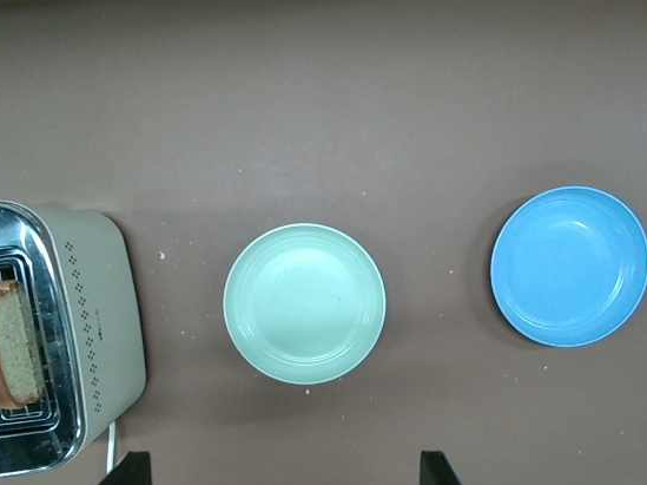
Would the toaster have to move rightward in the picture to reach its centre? yes
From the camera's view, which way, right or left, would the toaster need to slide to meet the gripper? right
